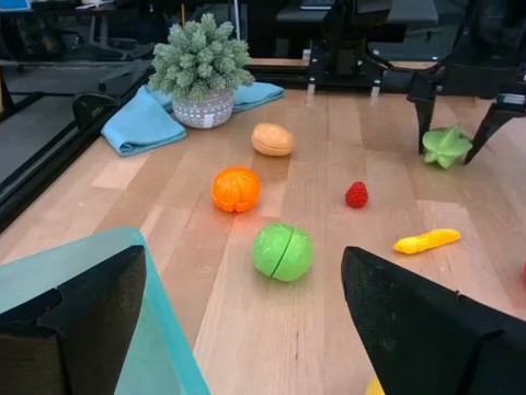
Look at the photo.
* **the green ball span across:** 4.8 cm
* **the green ball camera range:** 28.5 cm
